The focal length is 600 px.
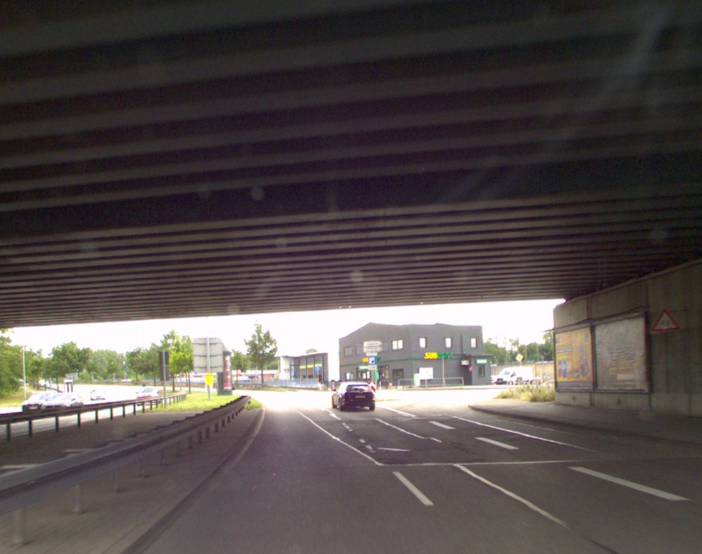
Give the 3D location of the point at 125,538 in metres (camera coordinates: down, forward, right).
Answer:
(2.38, 5.13, -2.11)

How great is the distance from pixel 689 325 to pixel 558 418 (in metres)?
4.77

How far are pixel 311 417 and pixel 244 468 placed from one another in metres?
15.1

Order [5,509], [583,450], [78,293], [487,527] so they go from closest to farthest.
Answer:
[5,509]
[487,527]
[583,450]
[78,293]

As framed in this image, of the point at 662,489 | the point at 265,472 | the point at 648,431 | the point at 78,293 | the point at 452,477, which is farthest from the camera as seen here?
the point at 78,293

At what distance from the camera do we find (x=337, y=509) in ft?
23.2

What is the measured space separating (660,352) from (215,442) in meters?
15.3

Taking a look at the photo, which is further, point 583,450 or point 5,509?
point 583,450

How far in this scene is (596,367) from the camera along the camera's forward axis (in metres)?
25.2

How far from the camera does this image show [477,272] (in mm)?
21533

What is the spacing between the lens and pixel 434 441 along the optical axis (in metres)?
15.4

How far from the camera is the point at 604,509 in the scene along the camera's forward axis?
23.1 feet

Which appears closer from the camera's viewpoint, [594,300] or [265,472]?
[265,472]

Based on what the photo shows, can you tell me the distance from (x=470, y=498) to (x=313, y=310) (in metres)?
22.6

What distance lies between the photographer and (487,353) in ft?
236

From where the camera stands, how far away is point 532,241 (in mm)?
17269

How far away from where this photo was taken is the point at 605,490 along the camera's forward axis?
8353mm

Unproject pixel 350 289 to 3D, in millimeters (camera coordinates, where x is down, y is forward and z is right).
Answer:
(553, 23987, -100)

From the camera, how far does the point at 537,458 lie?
11.8 metres

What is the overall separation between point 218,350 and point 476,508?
4534 centimetres

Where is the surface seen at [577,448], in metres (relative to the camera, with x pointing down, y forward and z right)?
(3.83, 13.51, 5.07)

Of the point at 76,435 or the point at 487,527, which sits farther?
the point at 76,435

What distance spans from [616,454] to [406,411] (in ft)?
56.9
